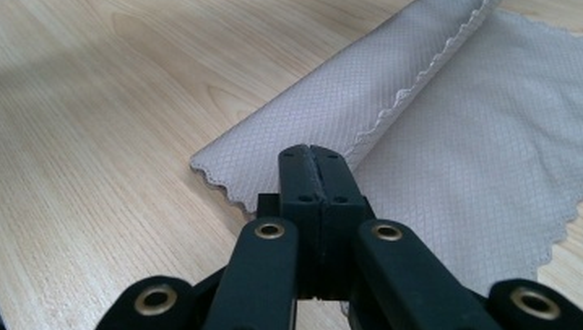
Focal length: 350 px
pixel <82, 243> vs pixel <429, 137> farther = pixel <429, 137>
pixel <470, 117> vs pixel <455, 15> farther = pixel <455, 15>
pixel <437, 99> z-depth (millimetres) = 208
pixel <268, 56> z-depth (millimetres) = 237
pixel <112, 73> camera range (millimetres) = 226
